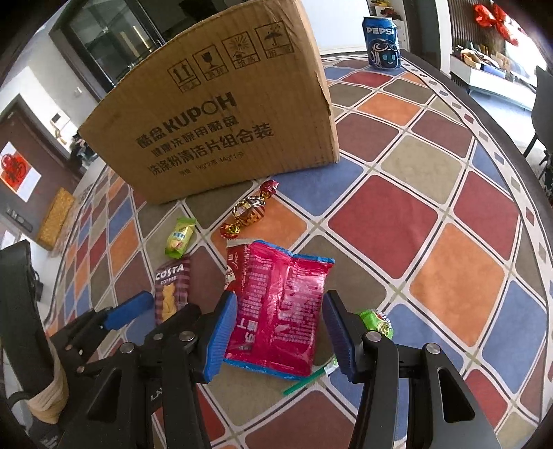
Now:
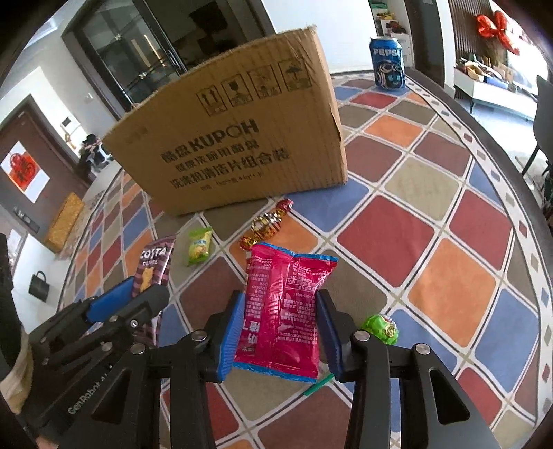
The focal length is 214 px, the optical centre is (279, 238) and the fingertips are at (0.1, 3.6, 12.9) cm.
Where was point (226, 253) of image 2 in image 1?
[207, 242]
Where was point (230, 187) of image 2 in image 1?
[210, 170]
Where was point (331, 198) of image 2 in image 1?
[321, 179]
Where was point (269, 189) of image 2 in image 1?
[253, 171]
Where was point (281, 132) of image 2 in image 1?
[261, 106]
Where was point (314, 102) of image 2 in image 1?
[297, 70]
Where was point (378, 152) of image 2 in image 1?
[373, 130]
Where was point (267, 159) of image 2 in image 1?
[248, 137]
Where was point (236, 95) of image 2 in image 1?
[210, 68]
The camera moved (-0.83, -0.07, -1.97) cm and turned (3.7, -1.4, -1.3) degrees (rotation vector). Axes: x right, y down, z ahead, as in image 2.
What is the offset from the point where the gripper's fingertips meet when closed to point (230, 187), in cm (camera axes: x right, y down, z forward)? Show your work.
Same point in image 1: (210, 170)
Lens distortion: too large to triangulate
Depth ≈ 21.2 cm
Right of the camera ≈ -5.1 cm
Down from the camera ≈ -5.3 cm
From the fingertips = (right, down, depth) - fingertips = (-5.1, -5.3, 21.2) - (0.1, 3.6, 12.9) = (-5.2, -8.9, 8.3) cm
Between the fingers? no
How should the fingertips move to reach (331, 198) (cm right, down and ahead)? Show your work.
Same point in image 1: (321, 179)
Lens distortion: small
Without the rotation = (321, 179) rotated by (-3.7, 1.4, 1.3) degrees = (327, 194)
Shift in x = 327 - 331 = -4 px, too small to triangulate
Depth ≈ 20.2 cm
Right of the camera ≈ 5.1 cm
Down from the camera ≈ -3.8 cm
From the fingertips = (right, down, depth) - fingertips = (5.1, -3.8, 20.2) - (0.1, 3.6, 12.9) = (5.0, -7.4, 7.3) cm
Between the fingers? no
